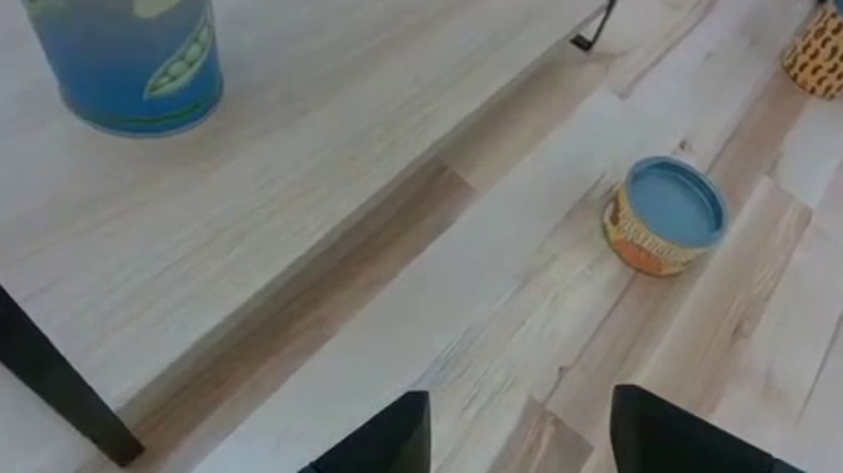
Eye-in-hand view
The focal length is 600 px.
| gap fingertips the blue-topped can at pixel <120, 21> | 0.204 m |
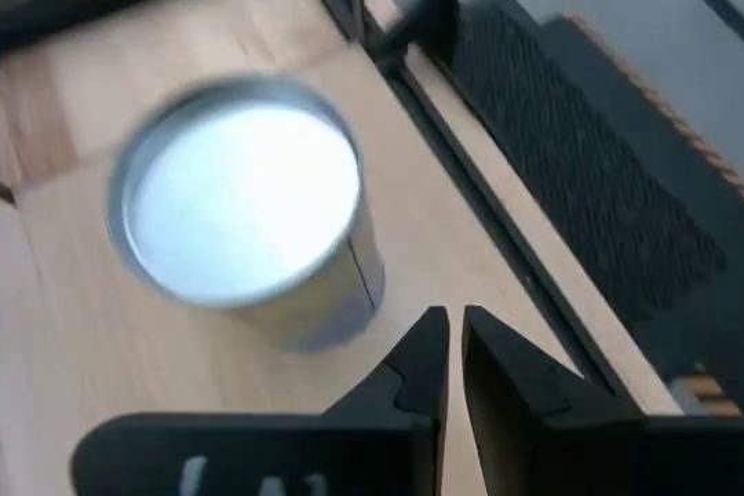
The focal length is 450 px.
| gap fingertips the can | 0.064 m |
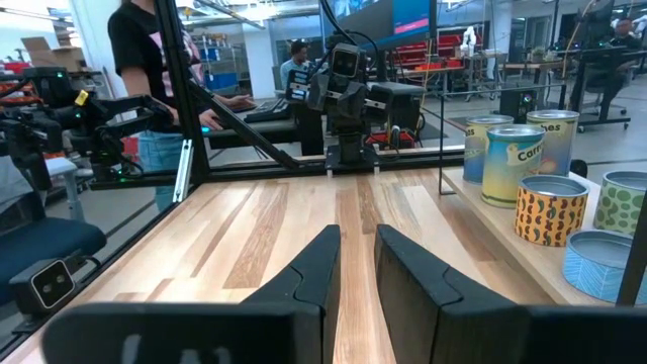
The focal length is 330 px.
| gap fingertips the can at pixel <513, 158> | 0.380 m |
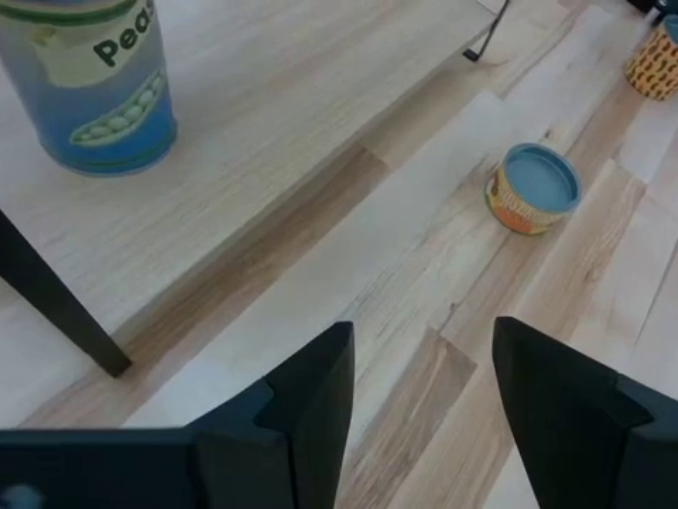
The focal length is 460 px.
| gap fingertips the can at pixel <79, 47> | 0.175 m |
